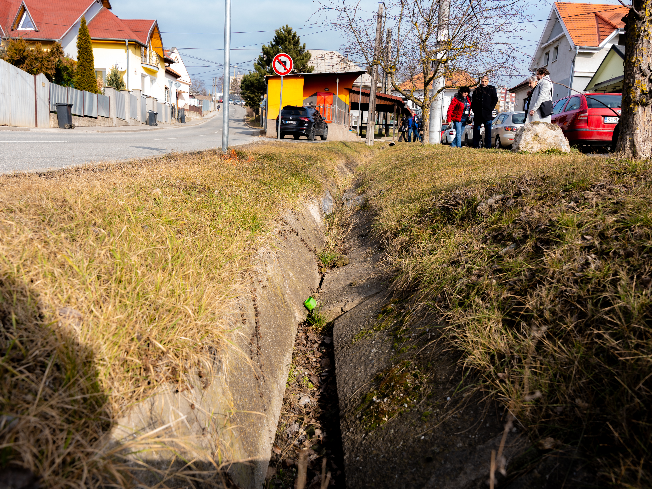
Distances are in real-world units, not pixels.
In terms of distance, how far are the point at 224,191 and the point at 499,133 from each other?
1193 centimetres

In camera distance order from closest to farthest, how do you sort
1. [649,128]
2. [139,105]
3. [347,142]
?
[649,128]
[347,142]
[139,105]

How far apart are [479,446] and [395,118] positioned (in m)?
40.2

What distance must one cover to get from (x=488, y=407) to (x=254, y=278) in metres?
1.74

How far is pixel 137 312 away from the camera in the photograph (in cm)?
214

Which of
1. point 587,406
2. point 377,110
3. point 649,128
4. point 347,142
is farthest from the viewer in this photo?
point 377,110

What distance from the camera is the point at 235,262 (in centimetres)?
321

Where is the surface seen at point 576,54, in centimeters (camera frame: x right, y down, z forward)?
(1511, -1148, 2774)

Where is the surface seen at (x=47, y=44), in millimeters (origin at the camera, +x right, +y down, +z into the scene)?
(-21109, -15201, 34846)

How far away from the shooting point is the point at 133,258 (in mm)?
2518

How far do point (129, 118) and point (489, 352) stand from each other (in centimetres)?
3273

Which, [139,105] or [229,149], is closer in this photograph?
[229,149]

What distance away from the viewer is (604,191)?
134 inches

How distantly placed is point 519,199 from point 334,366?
82.2 inches

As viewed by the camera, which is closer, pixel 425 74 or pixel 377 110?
pixel 425 74

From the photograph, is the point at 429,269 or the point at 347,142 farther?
the point at 347,142

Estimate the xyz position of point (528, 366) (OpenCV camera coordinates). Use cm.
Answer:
(101, 61, 229)

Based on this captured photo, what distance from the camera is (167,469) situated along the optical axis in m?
1.76

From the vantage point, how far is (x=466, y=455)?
218 cm

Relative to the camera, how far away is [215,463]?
2017mm

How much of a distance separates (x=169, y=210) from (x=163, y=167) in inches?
93.6

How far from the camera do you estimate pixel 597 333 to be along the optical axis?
88.3 inches

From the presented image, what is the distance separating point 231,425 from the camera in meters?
2.23
